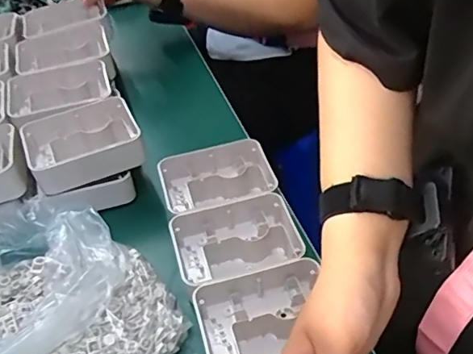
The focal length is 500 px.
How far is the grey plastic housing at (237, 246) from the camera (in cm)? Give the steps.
Edge pixels: (175, 255), (295, 224)
Actual span ≈ 13.2 cm
Span in the image = √((295 − 175)² + (255 − 224)²) = 124 px
Distance from the camera = focal length × actual span / span in the image = 500 × 13.2 / 124 = 53.2 cm
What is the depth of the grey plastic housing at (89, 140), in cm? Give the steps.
Edge pixels: (27, 165), (140, 129)
Actual span ≈ 13.9 cm
Span in the image = √((140 − 27)² + (165 − 129)²) = 119 px
Distance from the camera = focal length × actual span / span in the image = 500 × 13.9 / 119 = 58.4 cm
